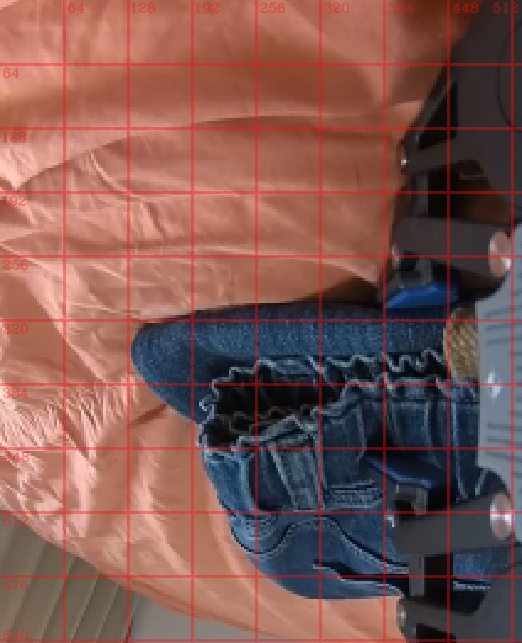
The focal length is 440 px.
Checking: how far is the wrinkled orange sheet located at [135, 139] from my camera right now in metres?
0.110
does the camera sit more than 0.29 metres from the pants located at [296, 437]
No.
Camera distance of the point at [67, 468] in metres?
0.372
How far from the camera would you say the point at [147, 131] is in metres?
0.102
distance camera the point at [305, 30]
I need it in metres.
0.076
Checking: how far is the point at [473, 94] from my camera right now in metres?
0.061
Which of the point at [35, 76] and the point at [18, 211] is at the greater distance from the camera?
point at [18, 211]
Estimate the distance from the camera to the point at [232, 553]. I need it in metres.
0.376
